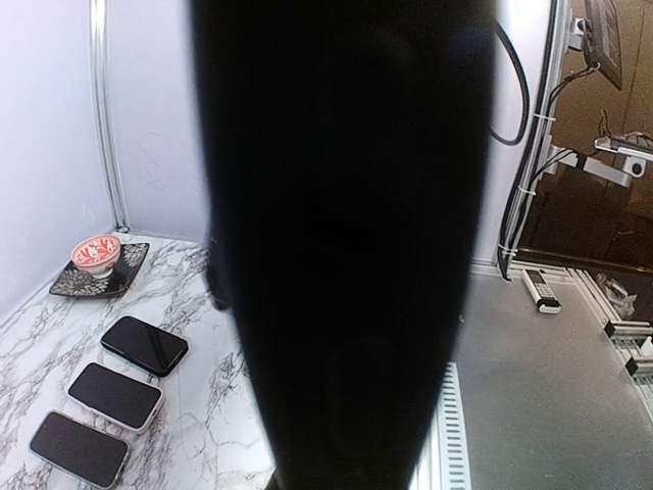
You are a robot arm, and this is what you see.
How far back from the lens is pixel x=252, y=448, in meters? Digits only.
0.360
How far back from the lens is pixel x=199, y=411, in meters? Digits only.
0.396
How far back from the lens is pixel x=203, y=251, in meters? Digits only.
0.738
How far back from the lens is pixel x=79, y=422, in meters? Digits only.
0.332
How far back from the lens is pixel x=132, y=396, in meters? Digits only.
0.385
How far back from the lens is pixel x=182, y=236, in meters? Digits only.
0.867
